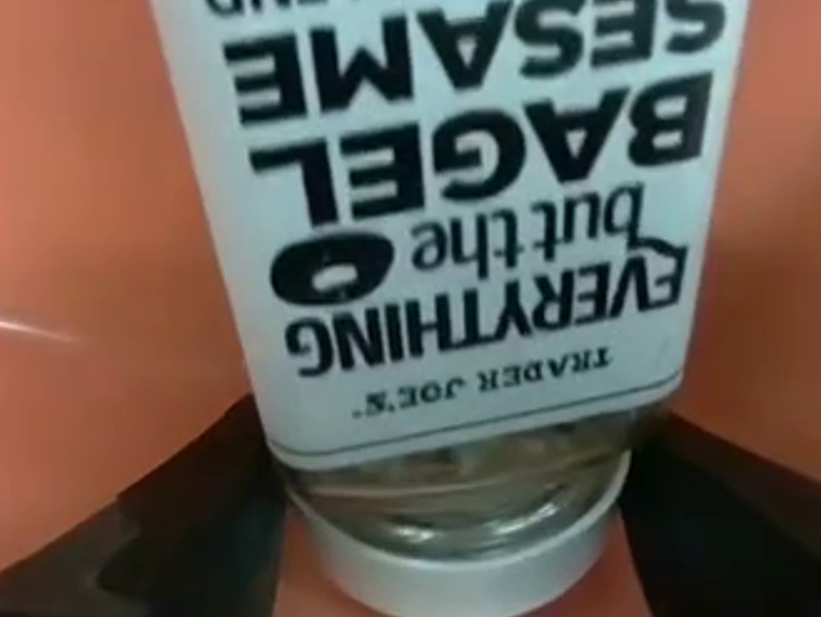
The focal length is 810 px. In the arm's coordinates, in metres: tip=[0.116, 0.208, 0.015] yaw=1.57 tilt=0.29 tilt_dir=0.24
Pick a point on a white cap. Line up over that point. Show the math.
White cap: at (462, 580)
Spot straight below the gripper: (451, 430)
Gap right in the picture ≈ -0.001 m
Gap up in the picture ≈ -0.003 m
Picture right, in the arm's axes = (cos(yaw), sin(yaw)) = (cos(1.57), sin(1.57)) = (0.001, 1.000)
Picture up, in the arm's axes = (-sin(yaw), cos(yaw)) = (-1.000, 0.001)
Move = gap right · picture right + gap up · picture up = -0.001 · (0.001, 1.000) + (-0.003) · (-1.000, 0.001) = (0.003, -0.001) m
Target = tip + move = (0.116, 0.208) + (0.003, -0.001) = (0.119, 0.207) m
Distance to move = √(0.003² + (-0.001)²) = 0.003 m
Lined up before the move (within 0.02 m)? 0.003 < 0.02, so yes
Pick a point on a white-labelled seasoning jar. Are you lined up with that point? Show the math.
White-labelled seasoning jar: at (440, 168)
Spot straight below the gripper: (451, 430)
Gap right in the picture ≈ -0.006 m
Gap up in the picture ≈ 0.049 m
Picture right, in the arm's axes = (cos(yaw), sin(yaw)) = (cos(1.57), sin(1.57)) = (0.001, 1.000)
Picture up, in the arm's axes = (-sin(yaw), cos(yaw)) = (-1.000, 0.001)
Move = gap right · picture right + gap up · picture up = -0.006 · (0.001, 1.000) + 0.049 · (-1.000, 0.001) = (-0.049, -0.006) m
Target = tip + move = (0.116, 0.208) + (-0.049, -0.006) = (0.067, 0.202) m
Distance to move = √((-0.049)² + (-0.006)²) = 0.049 m
Lined up (within 0.02 m)? 0.049 ≥ 0.02, so no
